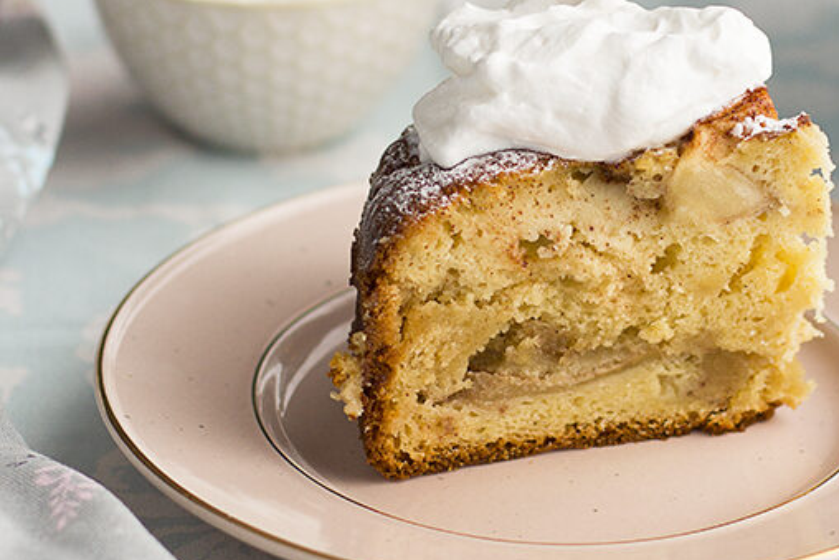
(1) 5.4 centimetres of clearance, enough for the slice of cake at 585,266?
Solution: no
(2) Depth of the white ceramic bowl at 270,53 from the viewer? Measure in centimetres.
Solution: ~71.7 centimetres
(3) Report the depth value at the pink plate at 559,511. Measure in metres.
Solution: ~0.590 metres
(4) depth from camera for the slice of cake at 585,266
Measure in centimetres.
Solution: ~60.7 centimetres
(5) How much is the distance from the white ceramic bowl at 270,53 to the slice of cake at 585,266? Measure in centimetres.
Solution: ~14.6 centimetres
